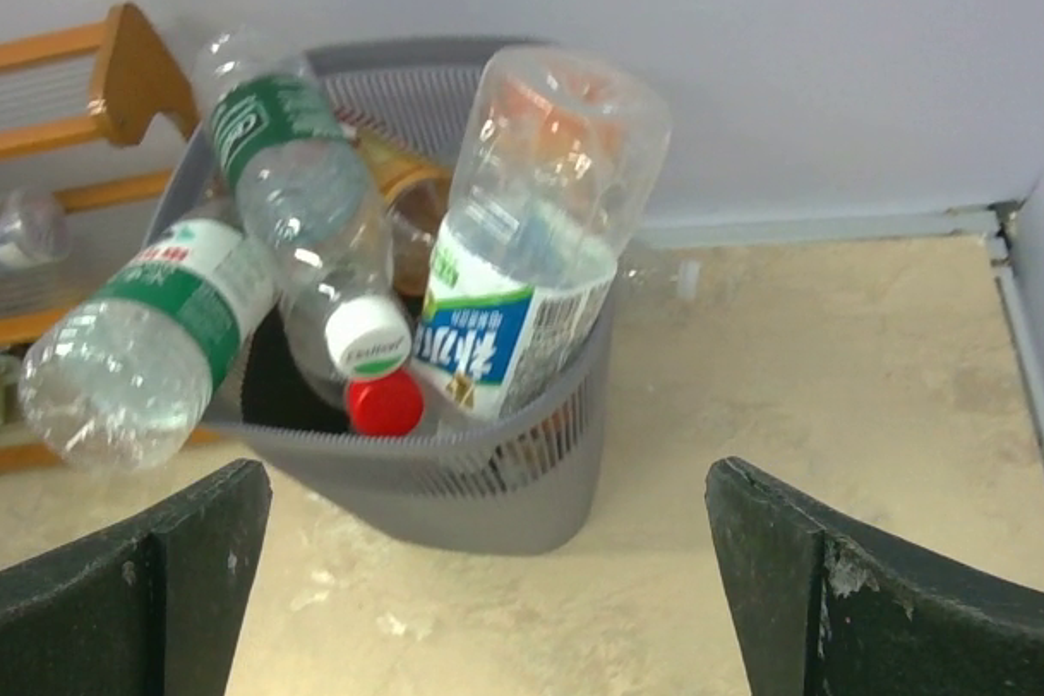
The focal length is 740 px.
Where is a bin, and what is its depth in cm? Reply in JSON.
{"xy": [487, 491], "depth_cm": 39.6}
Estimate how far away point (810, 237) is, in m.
0.66
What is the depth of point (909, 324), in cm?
61.0
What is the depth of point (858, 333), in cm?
61.5
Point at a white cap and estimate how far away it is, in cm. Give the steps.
Location: (366, 331)
Opposite edges: (328, 350), (408, 324)
Span in pixels = √((408 - 328)² + (350 - 324)²) = 84 px
Physical span ≈ 3.3 cm
Distance from the camera = focal length · physical span / span in pixels = 740 · 3.3 / 84 = 29.1 cm
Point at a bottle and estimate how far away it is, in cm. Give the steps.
Location: (124, 371)
Opposite edges: (104, 285), (206, 403)
Span in pixels = √((206 - 104)² + (403 - 285)²) = 156 px
Physical span ≈ 6.1 cm
Distance from the camera = focal length · physical span / span in pixels = 740 · 6.1 / 156 = 28.9 cm
